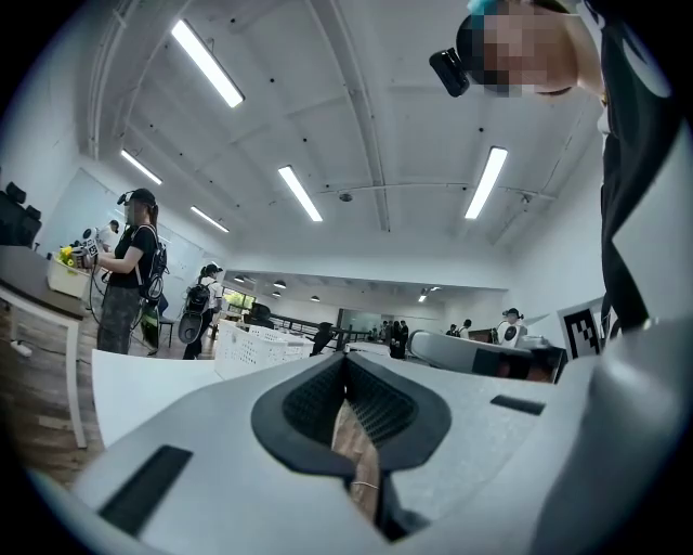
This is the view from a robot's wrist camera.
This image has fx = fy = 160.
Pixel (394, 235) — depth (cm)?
374.6
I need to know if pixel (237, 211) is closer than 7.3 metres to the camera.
Yes
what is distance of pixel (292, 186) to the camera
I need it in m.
2.203
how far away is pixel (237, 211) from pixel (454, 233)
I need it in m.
6.033
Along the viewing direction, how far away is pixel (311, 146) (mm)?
2333
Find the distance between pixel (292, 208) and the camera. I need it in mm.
4029
